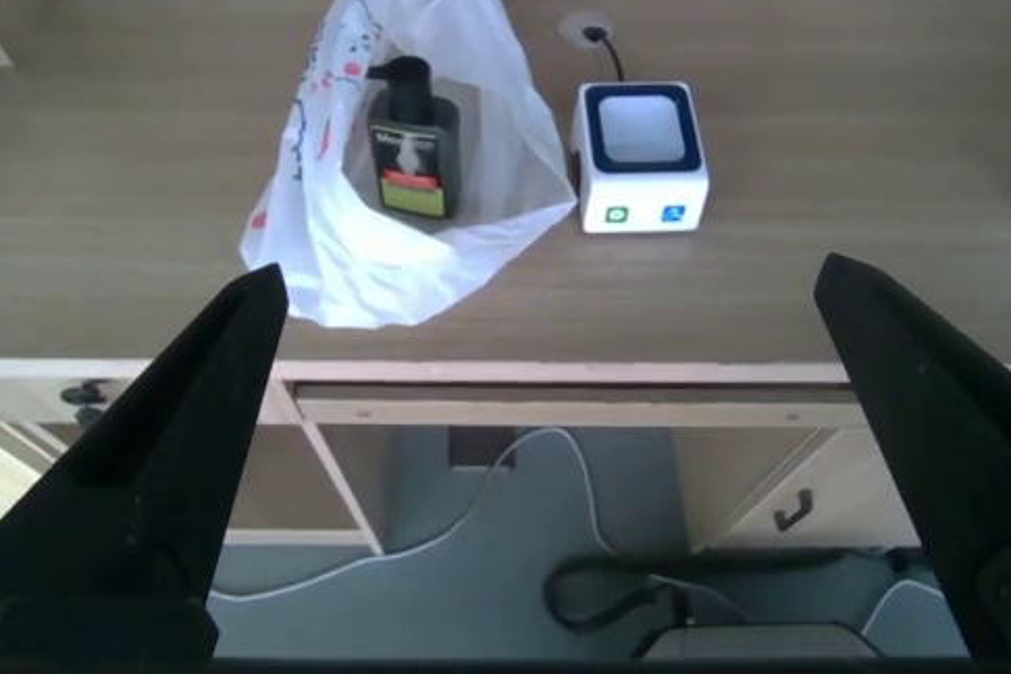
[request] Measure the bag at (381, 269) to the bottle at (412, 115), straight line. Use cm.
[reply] about 11.9 cm
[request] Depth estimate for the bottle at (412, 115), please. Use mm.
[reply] about 486 mm
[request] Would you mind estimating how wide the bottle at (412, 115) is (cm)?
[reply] about 6.3 cm
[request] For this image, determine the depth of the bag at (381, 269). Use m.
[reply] about 0.445 m
